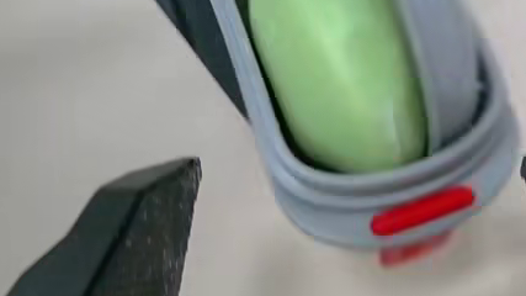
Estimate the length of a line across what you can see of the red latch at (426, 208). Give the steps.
True size: about 1.9 cm
Opposite edges: (372, 229), (472, 191)
Size in pixels = sqrt((472 - 372)^2 + (229 - 191)^2) = 107 px
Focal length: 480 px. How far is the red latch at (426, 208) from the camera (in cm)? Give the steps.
Depth = focal length * true size / size in pixels = 480 * 1.9 / 107 = 8.5 cm
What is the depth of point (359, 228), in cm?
8.4
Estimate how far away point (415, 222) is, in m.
0.081
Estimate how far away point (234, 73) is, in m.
0.097
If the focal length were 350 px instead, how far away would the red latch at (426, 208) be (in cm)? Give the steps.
Depth = focal length * true size / size in pixels = 350 * 1.9 / 107 = 6.2 cm
